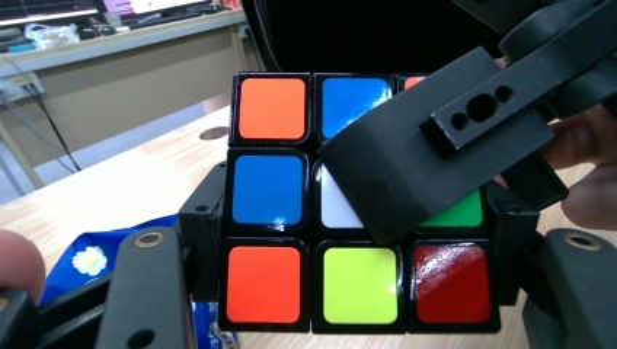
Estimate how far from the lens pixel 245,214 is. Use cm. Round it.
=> Around 7 centimetres
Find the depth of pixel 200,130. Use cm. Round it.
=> Around 51 centimetres
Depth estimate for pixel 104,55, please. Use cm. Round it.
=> Around 140 centimetres
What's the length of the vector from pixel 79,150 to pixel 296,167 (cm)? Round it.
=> Around 169 centimetres
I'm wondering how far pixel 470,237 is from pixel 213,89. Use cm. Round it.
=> Around 198 centimetres
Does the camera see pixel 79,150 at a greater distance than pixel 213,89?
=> No
